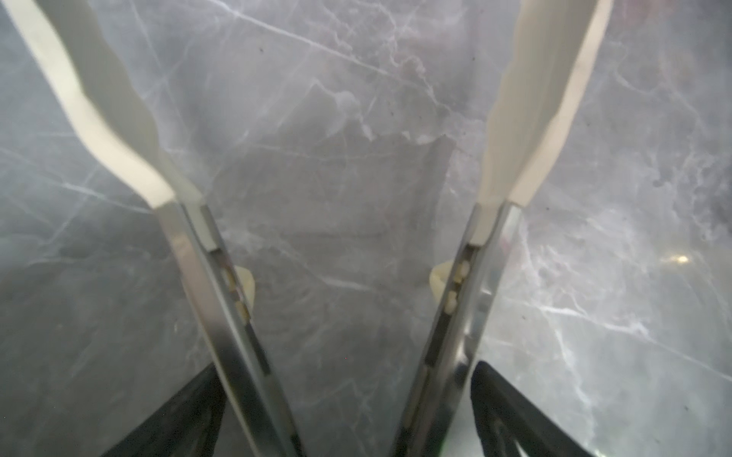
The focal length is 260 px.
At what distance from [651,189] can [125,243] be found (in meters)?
0.25

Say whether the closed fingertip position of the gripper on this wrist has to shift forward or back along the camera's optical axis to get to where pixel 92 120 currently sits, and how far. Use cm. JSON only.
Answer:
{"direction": "back", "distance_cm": 4.1}

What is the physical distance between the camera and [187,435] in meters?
0.07

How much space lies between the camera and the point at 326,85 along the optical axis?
0.389ft

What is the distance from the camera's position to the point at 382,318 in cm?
10.9

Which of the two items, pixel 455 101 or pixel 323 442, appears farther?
pixel 455 101

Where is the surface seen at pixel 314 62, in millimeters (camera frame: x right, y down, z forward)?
(-17, -74, 119)

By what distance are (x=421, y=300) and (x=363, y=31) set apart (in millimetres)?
123

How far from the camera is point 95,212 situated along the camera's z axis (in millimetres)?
99

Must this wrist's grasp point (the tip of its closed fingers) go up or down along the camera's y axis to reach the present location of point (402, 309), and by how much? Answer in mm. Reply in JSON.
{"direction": "up", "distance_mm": 19}

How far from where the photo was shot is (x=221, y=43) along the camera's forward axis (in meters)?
0.12

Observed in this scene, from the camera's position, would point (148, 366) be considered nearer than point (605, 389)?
Yes

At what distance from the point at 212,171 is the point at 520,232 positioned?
0.14 meters

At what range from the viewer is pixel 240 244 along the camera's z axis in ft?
0.34

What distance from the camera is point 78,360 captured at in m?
0.09

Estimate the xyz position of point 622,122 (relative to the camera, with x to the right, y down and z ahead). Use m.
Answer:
(0.147, -0.055, 0.138)

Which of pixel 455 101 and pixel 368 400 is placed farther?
pixel 455 101

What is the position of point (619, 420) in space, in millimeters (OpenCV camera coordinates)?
(124, 81, 117)

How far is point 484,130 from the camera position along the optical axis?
0.415 feet

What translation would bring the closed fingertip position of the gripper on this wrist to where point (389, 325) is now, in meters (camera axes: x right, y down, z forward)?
(0.017, -0.013, 0.015)

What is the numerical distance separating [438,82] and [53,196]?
0.17 m

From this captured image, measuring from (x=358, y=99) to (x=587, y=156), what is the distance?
0.403 ft

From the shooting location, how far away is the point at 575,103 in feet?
0.22

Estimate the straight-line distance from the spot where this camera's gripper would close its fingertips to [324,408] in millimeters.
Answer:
19

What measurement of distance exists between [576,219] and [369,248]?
10.7cm
